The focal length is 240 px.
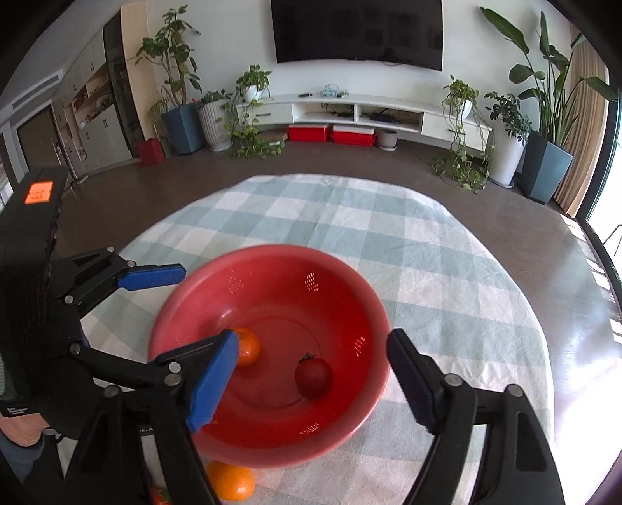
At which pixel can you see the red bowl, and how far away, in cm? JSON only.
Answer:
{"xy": [361, 295], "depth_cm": 18.8}

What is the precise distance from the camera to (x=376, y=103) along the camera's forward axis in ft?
4.519

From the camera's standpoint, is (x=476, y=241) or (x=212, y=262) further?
(x=476, y=241)

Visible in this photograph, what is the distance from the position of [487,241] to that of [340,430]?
1.276 m

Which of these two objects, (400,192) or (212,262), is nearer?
(212,262)

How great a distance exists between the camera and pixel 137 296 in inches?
10.45

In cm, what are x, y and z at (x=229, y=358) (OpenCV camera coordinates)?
(-3.4, 3.7, 9.1)

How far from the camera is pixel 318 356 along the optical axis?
0.683ft

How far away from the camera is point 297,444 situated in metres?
0.115

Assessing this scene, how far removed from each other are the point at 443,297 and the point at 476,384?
0.353 feet

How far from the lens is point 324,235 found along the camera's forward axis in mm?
322

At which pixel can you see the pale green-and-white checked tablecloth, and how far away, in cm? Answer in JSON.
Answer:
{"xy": [427, 272], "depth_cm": 26.7}

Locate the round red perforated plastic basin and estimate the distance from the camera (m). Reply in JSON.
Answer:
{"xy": [271, 350], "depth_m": 0.216}

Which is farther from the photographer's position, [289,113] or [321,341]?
[289,113]

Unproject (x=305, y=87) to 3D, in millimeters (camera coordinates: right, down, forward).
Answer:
(-56, -1597, 1635)

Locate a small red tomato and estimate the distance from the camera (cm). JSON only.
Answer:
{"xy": [313, 377], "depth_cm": 17.3}

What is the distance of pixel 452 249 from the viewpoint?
290 millimetres

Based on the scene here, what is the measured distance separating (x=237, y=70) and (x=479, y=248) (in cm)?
237.1

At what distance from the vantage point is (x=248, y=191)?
41.7 cm

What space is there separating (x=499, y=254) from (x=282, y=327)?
3.952 feet

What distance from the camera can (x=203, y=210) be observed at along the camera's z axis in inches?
15.26
